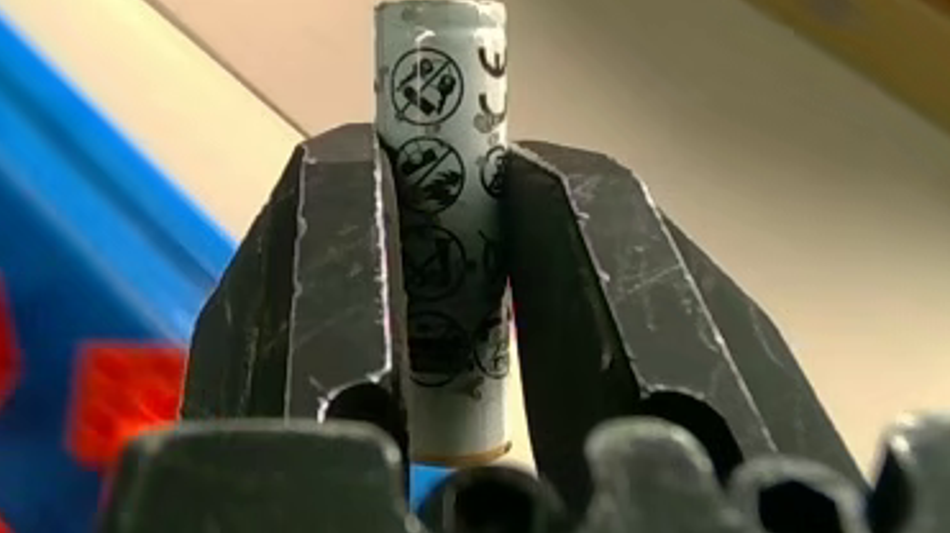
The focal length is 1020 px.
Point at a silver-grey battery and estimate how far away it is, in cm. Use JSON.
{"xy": [444, 47], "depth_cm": 10.4}
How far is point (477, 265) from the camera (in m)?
0.107
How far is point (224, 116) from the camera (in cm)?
32.2
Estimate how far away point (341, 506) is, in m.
0.059
